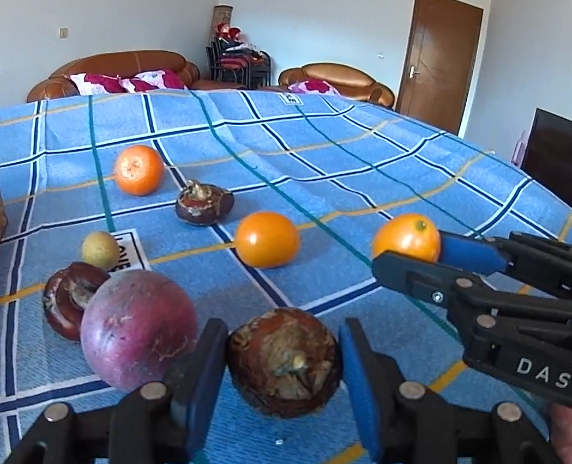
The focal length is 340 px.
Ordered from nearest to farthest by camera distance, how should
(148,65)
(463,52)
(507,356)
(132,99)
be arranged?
(507,356) → (132,99) → (148,65) → (463,52)

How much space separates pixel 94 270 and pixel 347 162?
335 millimetres

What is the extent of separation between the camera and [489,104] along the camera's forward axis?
3268mm

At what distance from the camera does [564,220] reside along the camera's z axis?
0.296 meters

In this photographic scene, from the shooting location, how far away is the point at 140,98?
0.390 metres

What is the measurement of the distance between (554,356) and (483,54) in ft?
15.058

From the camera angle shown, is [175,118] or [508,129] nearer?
[175,118]

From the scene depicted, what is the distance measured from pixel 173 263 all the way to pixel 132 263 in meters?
0.028

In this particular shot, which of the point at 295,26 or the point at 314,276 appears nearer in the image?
the point at 314,276

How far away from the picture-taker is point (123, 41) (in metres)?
2.601

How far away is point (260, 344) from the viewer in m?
0.105

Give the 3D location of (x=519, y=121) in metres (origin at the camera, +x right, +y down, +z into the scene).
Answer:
(2.469, -1.197, 2.758)

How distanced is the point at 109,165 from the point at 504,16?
4.374 metres

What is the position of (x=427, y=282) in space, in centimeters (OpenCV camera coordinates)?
(6.1, 2.1, 13.3)

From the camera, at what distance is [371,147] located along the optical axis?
0.452m

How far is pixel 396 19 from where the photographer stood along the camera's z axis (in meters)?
3.372

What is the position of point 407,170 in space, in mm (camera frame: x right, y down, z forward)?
(155, -79, 404)

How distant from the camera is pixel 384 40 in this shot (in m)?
3.544

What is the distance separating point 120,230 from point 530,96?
375.2 cm

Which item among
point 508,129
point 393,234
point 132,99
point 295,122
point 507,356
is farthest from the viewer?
point 508,129

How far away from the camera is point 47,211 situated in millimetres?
237

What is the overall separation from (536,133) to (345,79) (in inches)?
97.53

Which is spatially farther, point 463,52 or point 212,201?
point 463,52
